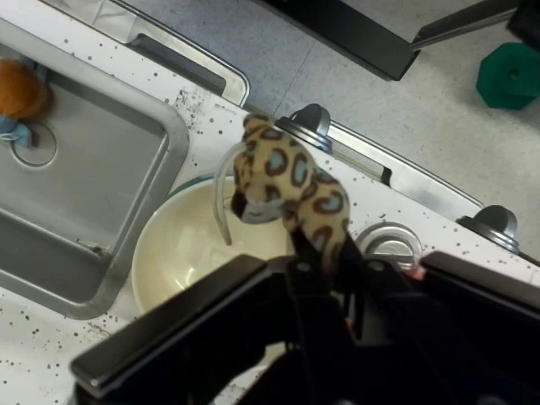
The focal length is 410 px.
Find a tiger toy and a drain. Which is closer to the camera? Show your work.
Tiger toy: at (286, 189), depth ≈ 14.7 cm
Drain: at (35, 156), depth ≈ 36.9 cm
Compare the depths: 14.7 < 36.9
Closer to the camera: tiger toy
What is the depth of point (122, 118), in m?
0.360
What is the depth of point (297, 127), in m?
0.332
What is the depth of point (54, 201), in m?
0.378
